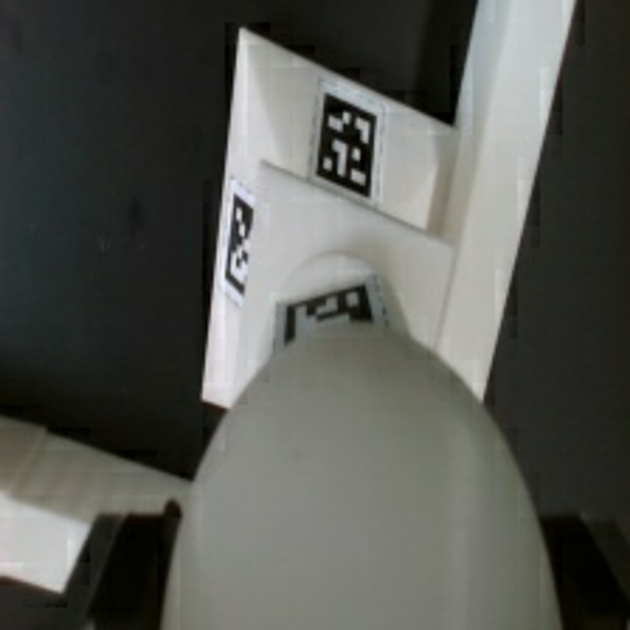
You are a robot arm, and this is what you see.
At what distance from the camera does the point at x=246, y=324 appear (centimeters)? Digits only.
12.7
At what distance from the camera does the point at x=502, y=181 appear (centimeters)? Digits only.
15.4
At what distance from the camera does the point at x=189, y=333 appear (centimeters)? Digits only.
19.2
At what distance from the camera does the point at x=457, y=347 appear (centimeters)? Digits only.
16.4
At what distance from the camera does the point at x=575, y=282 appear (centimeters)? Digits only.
19.5
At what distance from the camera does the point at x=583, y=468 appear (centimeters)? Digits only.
21.3
